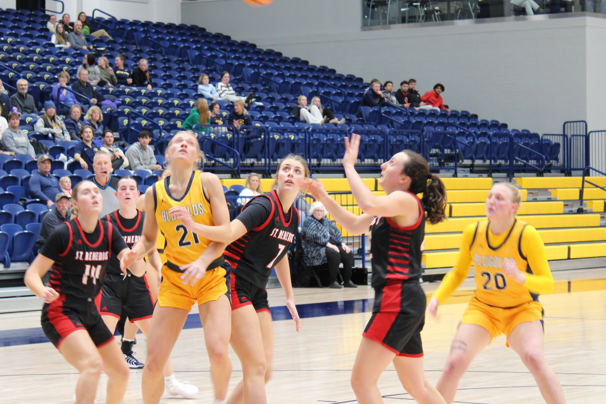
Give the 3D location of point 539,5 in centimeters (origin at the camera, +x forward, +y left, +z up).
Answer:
(2314, -551, 458)

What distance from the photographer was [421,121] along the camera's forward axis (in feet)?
69.3

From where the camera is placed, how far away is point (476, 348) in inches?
202

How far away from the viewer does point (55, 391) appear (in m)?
7.05

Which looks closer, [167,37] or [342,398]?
[342,398]

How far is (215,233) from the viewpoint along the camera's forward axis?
15.8 feet

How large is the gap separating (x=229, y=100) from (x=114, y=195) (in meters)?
9.25

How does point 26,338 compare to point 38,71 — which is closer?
point 26,338

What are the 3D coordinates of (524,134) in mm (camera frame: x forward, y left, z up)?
(21964, -4896, 1497)

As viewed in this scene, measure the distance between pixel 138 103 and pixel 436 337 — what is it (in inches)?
417

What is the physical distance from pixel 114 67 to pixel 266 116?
3500 mm

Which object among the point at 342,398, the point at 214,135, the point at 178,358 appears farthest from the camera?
the point at 214,135

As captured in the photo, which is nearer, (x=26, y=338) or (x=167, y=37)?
(x=26, y=338)

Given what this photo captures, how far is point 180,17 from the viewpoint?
92.4 ft

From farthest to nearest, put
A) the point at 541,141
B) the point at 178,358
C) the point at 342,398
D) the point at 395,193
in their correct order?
the point at 541,141, the point at 178,358, the point at 342,398, the point at 395,193

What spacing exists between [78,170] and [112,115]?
156 inches

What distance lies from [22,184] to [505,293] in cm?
955

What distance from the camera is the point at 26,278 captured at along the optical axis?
5.27 meters

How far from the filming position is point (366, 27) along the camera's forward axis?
1002 inches

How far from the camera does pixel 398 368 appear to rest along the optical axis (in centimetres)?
476

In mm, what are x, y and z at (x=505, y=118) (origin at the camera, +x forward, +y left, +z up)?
(23960, -4886, 2011)

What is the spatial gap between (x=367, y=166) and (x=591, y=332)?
9.58m

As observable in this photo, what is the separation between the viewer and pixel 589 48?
892 inches
